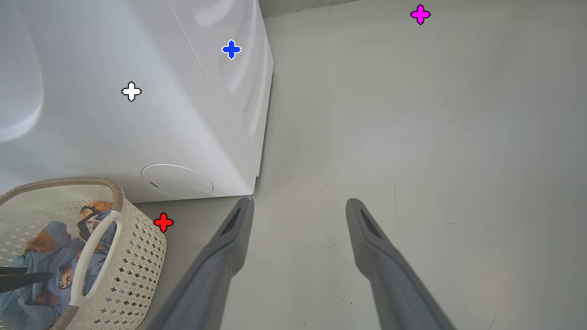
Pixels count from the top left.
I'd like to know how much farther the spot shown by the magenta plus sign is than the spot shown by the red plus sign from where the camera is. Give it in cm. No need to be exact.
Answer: Roughly 29 centimeters farther from the camera.
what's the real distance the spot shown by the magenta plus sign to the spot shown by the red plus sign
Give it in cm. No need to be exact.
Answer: Around 90 centimeters, point to point.
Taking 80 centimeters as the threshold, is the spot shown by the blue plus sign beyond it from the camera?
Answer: no
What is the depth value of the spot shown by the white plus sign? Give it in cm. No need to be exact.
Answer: The depth is 23 centimeters.
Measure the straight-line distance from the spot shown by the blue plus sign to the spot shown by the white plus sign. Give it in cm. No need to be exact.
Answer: About 18 centimeters apart.
